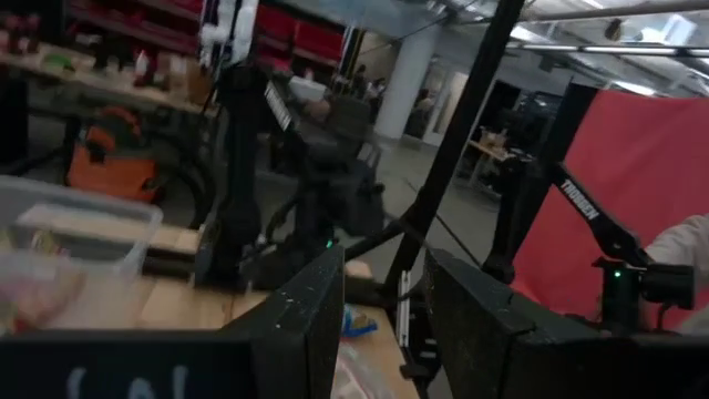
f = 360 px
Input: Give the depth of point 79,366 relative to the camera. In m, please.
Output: 0.035 m
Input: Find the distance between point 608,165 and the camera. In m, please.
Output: 2.367 m
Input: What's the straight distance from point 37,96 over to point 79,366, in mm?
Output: 3468 mm
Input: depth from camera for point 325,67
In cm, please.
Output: 435.9 cm
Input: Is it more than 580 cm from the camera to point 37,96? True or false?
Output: false
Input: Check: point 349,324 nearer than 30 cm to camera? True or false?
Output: false
